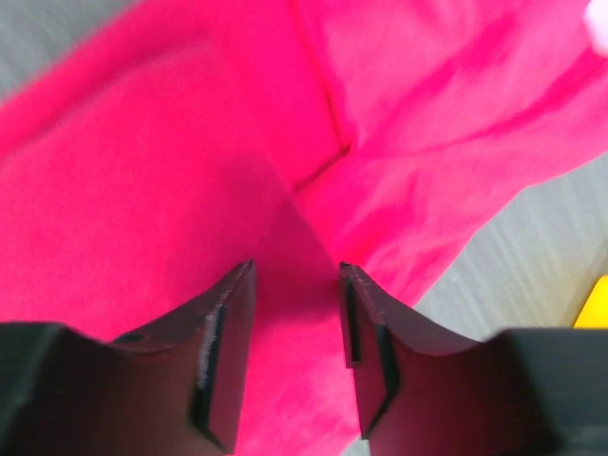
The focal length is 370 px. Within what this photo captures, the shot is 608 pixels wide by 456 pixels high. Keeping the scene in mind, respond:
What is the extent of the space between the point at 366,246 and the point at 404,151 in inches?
2.08

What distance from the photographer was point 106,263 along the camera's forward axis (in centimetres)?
14.1

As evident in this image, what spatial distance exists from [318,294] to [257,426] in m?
0.066

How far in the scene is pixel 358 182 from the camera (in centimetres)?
18.2

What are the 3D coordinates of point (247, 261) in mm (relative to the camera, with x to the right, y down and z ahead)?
(-23, 14, 151)

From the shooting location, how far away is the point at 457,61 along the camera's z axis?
0.672 ft

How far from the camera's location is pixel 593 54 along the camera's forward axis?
25.9cm

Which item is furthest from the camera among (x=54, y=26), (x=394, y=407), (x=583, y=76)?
(x=583, y=76)

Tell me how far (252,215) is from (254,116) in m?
0.042

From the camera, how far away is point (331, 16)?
0.162 metres

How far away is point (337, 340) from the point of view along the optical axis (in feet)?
0.599

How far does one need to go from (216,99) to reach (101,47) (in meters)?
0.042

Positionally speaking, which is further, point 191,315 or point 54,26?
point 54,26

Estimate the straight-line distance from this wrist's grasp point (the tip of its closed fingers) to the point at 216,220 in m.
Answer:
0.041

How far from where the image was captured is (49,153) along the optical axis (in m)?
0.126

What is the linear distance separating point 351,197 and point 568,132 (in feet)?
0.530

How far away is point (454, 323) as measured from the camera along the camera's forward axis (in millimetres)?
270

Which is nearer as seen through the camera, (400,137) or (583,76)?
(400,137)

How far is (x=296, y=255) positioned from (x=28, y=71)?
12.0 cm

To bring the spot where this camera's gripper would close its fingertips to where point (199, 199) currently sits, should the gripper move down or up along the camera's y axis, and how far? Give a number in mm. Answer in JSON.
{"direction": "up", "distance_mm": 30}

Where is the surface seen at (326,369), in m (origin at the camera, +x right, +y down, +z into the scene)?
(0.010, 0.070, 0.184)

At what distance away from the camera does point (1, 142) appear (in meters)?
0.119

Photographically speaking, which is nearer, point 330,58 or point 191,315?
point 191,315

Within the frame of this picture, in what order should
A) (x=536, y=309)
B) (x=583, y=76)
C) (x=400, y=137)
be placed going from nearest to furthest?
(x=400, y=137) < (x=583, y=76) < (x=536, y=309)

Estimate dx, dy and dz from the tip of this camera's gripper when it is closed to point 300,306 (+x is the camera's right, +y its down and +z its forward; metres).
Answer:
(0.001, 0.018, 0.022)

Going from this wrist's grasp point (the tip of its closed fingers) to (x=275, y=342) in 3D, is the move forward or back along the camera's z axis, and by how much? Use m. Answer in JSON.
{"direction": "forward", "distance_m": 0.020}

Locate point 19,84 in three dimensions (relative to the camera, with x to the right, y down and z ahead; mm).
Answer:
(-97, -49, 125)
